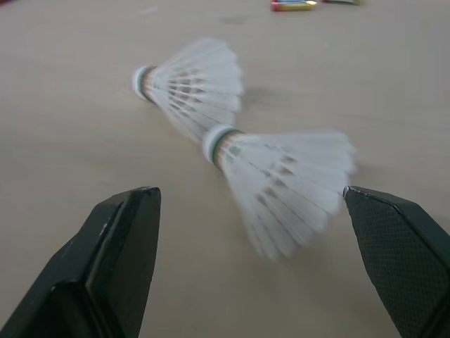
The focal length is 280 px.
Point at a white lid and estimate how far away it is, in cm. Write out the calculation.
Pixel: (214, 134)
Opposite edges: (203, 155), (225, 124)
Apparent size = sqrt((225 - 203)^2 + (155 - 124)^2) = 38 px
Actual size ≈ 2.3 cm
Depth = focal length * actual size / apparent size = 280 * 2.3 / 38 = 16.9 cm
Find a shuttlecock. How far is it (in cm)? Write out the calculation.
Pixel: (195, 86)
Opposite edges: (162, 108), (240, 71)
Apparent size = sqrt((240 - 162)^2 + (108 - 71)^2) = 86 px
Actual size ≈ 6.2 cm
Depth = focal length * actual size / apparent size = 280 * 6.2 / 86 = 20.2 cm
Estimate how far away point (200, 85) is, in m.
0.188
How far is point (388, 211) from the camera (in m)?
0.075
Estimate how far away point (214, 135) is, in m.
0.162
